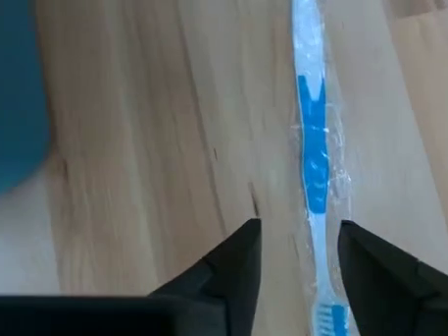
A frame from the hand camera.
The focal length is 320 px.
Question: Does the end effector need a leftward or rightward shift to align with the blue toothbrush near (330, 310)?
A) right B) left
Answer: A

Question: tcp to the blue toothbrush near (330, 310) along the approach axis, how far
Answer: 0.6 inches.

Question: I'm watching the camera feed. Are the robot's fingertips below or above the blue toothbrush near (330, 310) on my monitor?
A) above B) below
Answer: A

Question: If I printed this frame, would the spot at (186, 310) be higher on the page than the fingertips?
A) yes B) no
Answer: B

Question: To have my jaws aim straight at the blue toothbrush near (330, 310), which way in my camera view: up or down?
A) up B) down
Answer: B

